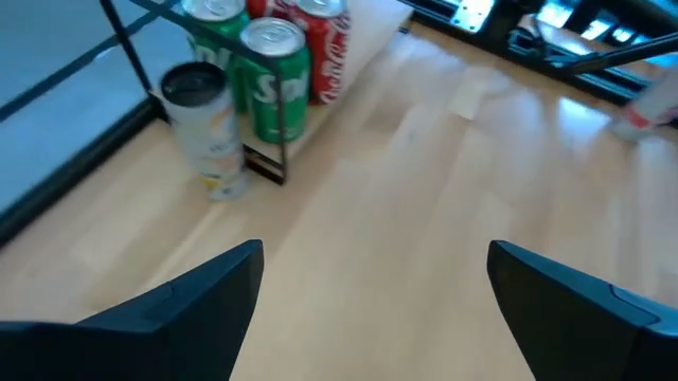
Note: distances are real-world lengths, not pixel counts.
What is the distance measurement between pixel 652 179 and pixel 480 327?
1.270 feet

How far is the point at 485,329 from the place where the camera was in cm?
36.4

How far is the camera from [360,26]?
539 millimetres

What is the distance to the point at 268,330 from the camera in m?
0.339

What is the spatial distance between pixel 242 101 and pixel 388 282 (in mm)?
263

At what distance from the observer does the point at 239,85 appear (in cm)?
37.1

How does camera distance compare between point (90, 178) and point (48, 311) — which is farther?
point (90, 178)

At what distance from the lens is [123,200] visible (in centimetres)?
39.0

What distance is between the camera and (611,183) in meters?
0.495

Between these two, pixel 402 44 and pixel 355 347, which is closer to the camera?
pixel 355 347

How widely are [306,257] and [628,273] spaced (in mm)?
399

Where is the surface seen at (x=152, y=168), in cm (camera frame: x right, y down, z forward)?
(-23.2, -3.1, 41.6)

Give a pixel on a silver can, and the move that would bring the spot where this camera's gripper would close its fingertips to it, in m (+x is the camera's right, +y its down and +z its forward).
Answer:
(203,120), offset (-0.127, -0.081, 0.179)

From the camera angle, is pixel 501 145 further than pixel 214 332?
Yes

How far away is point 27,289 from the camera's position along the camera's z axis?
1.085 feet

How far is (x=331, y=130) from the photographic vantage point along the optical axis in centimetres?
48.1

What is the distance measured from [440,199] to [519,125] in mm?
210

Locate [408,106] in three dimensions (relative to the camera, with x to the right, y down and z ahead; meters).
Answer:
(0.101, -0.134, 0.525)
